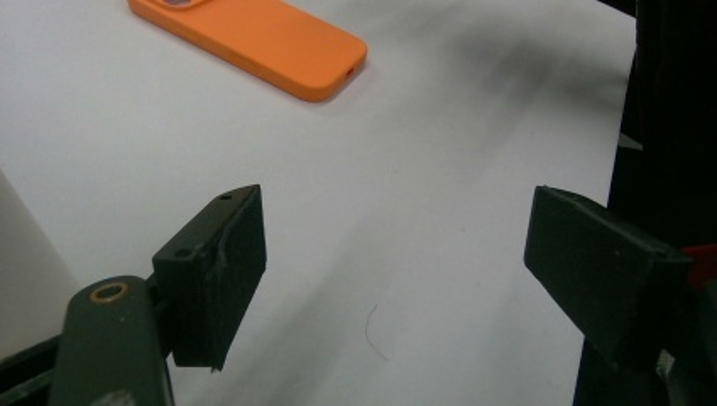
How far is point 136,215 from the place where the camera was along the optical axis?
155mm

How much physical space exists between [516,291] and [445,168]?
7.9cm

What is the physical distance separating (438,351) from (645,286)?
0.311ft

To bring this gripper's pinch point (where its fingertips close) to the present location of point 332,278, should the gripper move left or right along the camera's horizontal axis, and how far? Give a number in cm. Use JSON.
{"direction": "left", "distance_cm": 2.1}

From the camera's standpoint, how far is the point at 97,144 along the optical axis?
17.2cm

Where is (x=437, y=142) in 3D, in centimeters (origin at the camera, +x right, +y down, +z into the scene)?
(4.8, -3.7, 22.6)

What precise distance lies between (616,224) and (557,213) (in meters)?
0.015

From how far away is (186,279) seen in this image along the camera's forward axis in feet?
0.210

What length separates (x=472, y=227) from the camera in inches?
7.52

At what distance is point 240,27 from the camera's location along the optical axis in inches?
9.31

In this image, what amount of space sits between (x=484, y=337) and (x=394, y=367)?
0.141 feet

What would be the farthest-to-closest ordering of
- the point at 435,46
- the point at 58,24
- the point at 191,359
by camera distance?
the point at 435,46, the point at 58,24, the point at 191,359

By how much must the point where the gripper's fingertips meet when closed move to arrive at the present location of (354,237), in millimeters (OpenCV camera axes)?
(-12, 14, 60)

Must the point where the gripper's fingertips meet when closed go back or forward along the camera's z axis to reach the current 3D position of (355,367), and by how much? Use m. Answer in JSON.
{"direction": "forward", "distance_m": 0.025}

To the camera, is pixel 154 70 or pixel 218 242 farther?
pixel 154 70

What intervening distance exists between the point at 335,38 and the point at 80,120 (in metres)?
0.160

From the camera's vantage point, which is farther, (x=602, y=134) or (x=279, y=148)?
(x=602, y=134)

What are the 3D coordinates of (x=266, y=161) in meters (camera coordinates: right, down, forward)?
(-0.047, -0.021, 0.188)

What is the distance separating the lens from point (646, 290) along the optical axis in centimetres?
6.6

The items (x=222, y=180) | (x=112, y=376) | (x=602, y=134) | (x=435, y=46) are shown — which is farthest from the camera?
(x=435, y=46)

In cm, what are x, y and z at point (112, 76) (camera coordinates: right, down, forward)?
(-13.6, -6.9, 20.0)

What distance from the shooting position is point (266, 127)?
203mm

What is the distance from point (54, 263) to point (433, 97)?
22.6 centimetres

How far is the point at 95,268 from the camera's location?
13.8 centimetres

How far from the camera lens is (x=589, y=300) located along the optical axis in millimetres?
79

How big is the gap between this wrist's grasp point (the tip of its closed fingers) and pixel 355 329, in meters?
0.060

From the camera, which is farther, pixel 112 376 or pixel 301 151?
pixel 301 151
